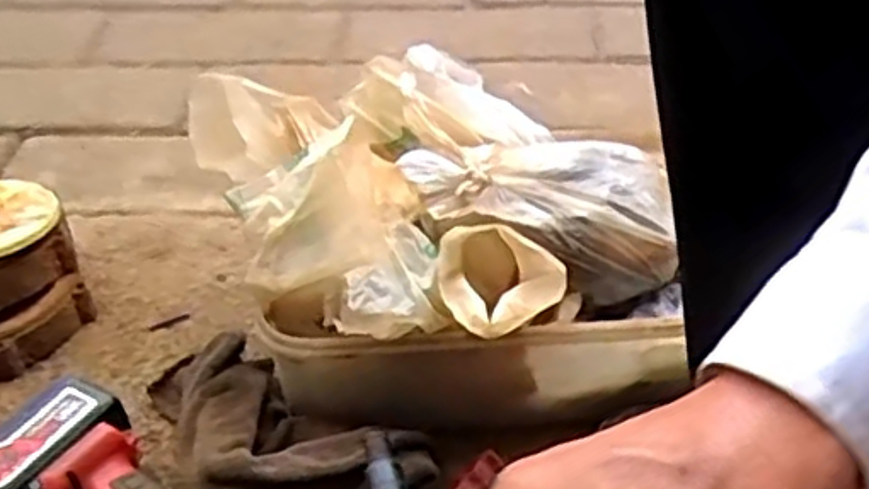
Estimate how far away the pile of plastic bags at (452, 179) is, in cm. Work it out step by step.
Opposite edges: (242, 226), (665, 170)
Physical size ≈ 28.7 cm
Size in pixels = sqrt((665 - 242)^2 + (226 - 170)^2) = 427 px
Focal length ≈ 980 px
Depth = focal length * physical size / size in pixels = 980 * 28.7 / 427 = 65.9 cm
